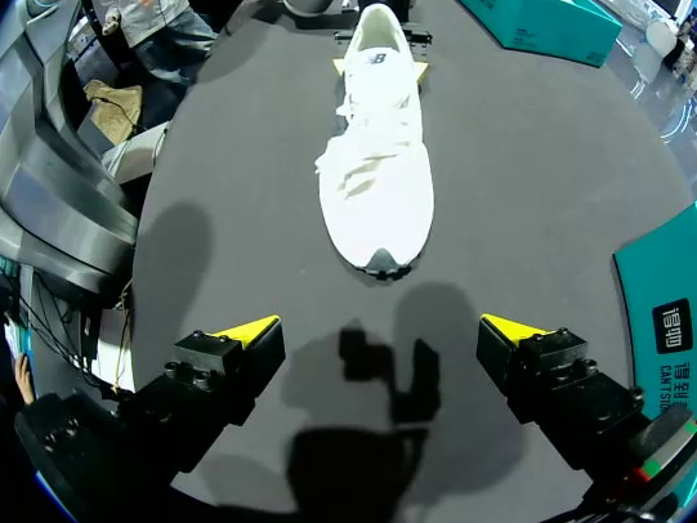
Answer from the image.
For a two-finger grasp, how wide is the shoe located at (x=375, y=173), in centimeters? 8.4
